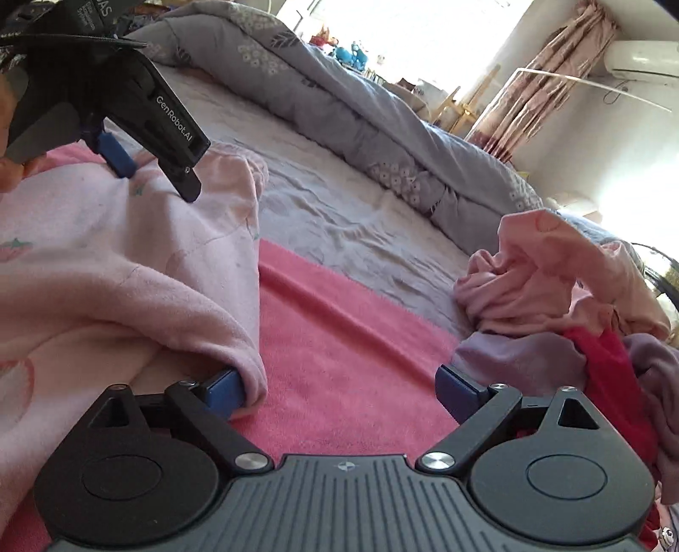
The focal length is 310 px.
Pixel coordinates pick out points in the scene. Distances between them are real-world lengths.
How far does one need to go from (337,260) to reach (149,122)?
22.5 cm

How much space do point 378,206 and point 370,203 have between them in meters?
0.021

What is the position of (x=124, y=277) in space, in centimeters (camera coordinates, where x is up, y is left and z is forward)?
(0.5, 8.3, 9.7)

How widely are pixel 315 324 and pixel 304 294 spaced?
2.6cm

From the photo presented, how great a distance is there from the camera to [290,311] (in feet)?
0.705

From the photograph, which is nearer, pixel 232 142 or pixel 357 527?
pixel 357 527

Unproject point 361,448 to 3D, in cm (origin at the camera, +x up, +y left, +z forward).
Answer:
(-8.6, -0.7, 16.0)

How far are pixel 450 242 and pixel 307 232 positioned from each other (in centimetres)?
44.1

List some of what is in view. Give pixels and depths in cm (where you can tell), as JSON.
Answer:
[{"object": "pink blanket", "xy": [340, 331], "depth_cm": 23.0}, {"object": "trousers", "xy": [127, 263]}]

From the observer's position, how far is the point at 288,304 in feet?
0.720

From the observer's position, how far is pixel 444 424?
216mm

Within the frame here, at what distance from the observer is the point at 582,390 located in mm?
223

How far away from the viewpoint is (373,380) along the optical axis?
0.210 m

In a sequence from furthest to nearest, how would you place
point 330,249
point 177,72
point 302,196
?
point 177,72 > point 302,196 > point 330,249

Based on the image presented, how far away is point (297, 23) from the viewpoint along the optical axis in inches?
80.16

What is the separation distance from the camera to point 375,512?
0.140 ft

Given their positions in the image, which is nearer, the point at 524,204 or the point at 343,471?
the point at 343,471

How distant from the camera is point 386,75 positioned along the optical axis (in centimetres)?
224.5
